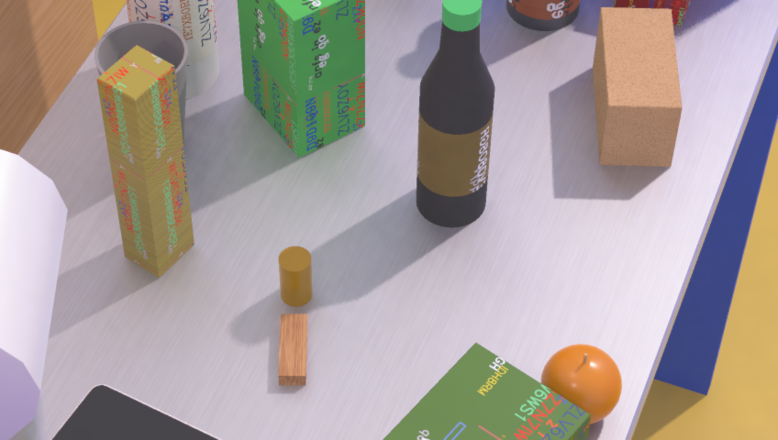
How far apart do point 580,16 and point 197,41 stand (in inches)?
14.50

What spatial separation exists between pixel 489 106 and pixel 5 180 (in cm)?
58.4

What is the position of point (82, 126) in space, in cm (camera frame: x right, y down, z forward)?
(-27.1, -8.2, 160.7)

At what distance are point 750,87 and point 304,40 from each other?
43.0 cm

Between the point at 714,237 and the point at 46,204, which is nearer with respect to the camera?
the point at 46,204

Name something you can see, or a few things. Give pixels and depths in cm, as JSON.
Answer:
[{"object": "block", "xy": [293, 349], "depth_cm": 143.6}, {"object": "bottle", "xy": [455, 122], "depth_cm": 143.8}]

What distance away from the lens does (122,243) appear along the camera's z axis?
59.90 inches

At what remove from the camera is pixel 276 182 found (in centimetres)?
156.7

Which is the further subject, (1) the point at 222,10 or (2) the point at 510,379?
(1) the point at 222,10

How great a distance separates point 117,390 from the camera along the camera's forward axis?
4.675ft

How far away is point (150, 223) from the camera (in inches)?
56.87

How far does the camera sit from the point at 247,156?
62.47 inches

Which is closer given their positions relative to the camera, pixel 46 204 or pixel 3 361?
pixel 3 361

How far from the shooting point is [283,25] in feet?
4.86

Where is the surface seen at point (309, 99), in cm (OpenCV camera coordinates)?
(-6.7, -10.2, 154.0)

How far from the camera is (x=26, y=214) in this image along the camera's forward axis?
935 mm

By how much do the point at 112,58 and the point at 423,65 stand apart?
29.2 centimetres

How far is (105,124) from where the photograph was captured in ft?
4.55
